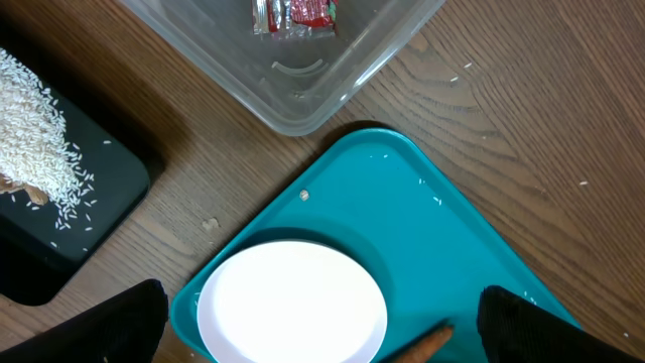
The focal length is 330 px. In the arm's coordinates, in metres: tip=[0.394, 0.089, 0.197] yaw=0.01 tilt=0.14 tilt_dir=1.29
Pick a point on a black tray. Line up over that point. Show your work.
Black tray: pixel (38, 265)
Where the gripper would land: (312, 148)
Offset right in the image ≈ -0.263 m
Offset up in the image ≈ -0.112 m
Image right, in the arm's axes = (cos(yaw), sin(yaw)) = (cos(0.01), sin(0.01)) = (1.000, 0.010)
Image up, in the arm's axes = (-sin(yaw), cos(yaw)) = (-0.010, 1.000)
Move = offset right * image right + offset up * image up = -0.263 * (1.000, 0.010) + (-0.112) * (-0.010, 1.000) = (-0.262, -0.115) m
Goal = tip + move = (0.394, 0.089) + (-0.262, -0.115) = (0.132, -0.026) m
Distance to move = sqrt((-0.262)^2 + (-0.115)^2) = 0.286 m
Lined up already (within 0.02 m)? 0.286 >= 0.02, so no
